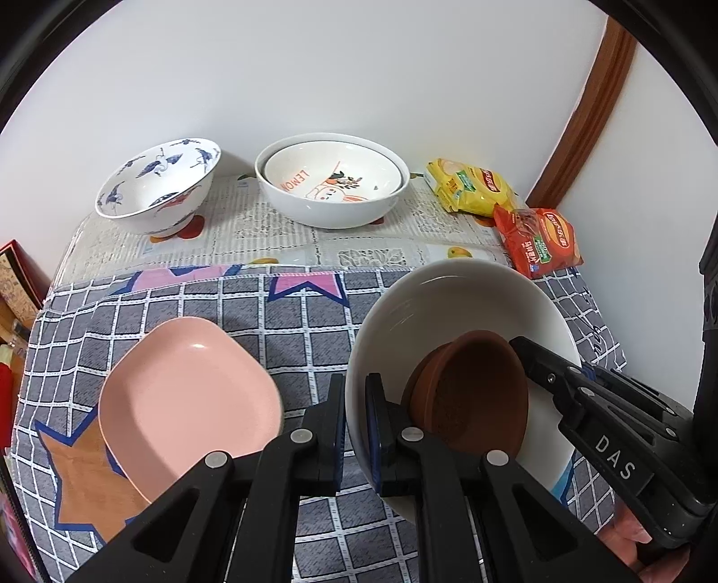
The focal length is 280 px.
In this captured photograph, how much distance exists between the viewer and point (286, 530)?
45 mm

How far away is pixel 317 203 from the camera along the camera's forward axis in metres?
0.26

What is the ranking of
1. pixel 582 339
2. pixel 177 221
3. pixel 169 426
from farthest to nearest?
pixel 582 339 → pixel 177 221 → pixel 169 426

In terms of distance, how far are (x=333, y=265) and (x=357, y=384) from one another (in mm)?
210

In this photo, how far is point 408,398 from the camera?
0.11 metres

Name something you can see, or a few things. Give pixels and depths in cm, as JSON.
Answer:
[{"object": "red chip bag", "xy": [539, 242], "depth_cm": 32.8}, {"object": "pink plate", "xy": [189, 395], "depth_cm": 19.2}, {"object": "brown clay dish", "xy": [476, 395], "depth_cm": 12.6}, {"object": "large white bowl", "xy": [453, 305], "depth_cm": 13.6}, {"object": "blue-patterned bowl", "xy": [157, 184], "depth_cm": 30.3}, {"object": "yellow snack bag", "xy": [471, 189], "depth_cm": 36.9}]

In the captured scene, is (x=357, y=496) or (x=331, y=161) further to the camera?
(x=331, y=161)

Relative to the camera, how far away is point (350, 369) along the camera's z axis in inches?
3.89

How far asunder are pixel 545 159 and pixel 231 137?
659 millimetres

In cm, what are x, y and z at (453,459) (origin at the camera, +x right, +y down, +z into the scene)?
(2.9, 4.3, 7.0)

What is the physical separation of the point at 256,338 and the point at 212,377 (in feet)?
0.18

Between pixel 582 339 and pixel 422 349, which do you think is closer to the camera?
pixel 422 349

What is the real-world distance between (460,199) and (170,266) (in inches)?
15.99

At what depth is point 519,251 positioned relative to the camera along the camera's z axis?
1.076ft

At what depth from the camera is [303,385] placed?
0.22 metres

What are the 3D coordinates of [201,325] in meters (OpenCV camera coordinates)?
(-0.127, 0.011, 0.205)

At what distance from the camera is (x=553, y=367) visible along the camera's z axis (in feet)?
0.36

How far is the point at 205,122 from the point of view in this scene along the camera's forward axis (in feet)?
0.95
